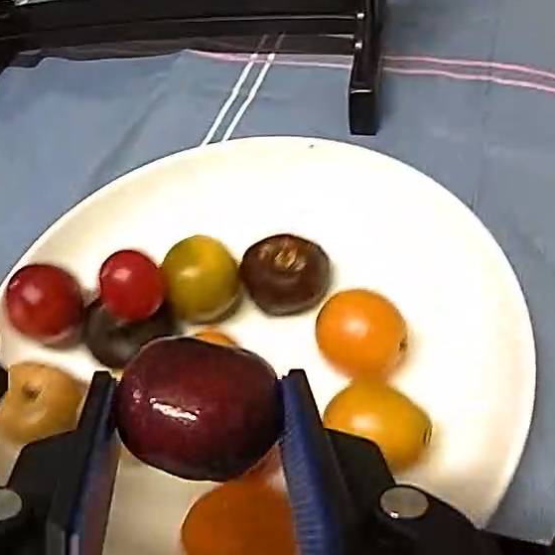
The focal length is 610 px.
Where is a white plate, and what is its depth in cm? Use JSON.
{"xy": [396, 233], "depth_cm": 28.7}
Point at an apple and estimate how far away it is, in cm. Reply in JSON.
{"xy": [198, 412], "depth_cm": 10.8}
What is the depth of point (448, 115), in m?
0.35
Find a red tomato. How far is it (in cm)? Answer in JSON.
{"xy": [131, 282], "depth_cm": 26.5}
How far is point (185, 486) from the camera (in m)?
0.24
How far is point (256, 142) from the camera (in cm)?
33.0
